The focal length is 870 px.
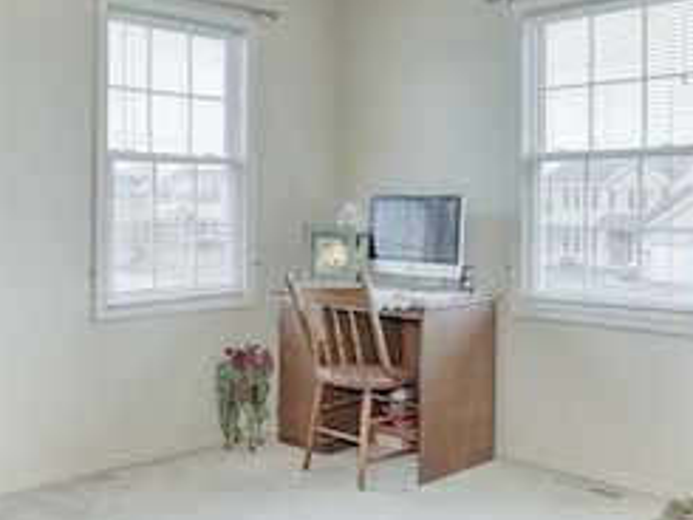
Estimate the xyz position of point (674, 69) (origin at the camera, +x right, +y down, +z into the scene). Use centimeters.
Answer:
(134, -80, 371)

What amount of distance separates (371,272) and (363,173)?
0.56 meters

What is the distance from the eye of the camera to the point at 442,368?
12.9 feet

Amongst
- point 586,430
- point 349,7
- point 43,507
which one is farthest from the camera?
point 349,7

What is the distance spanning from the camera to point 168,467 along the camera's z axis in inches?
157

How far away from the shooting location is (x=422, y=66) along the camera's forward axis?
4.54m

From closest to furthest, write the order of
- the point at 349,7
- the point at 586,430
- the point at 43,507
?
the point at 43,507
the point at 586,430
the point at 349,7

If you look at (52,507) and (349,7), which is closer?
(52,507)

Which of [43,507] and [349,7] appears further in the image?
[349,7]

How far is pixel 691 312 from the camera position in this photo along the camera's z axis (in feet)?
12.1

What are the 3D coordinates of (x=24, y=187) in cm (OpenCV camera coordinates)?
(-137, -31, 357)

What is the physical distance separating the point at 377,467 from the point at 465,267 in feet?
3.39

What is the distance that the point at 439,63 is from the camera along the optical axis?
4.47m

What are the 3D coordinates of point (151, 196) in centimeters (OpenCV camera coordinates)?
(-94, -31, 410)

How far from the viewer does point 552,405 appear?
413cm

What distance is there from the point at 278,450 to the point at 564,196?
5.98ft

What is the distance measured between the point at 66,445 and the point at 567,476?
2193 millimetres

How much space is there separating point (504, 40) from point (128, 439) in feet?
8.44

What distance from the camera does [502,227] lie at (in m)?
4.26

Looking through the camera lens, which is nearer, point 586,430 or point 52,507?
point 52,507

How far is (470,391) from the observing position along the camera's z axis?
13.6ft

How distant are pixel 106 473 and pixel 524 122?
249 cm

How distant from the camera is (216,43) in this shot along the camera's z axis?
4341mm
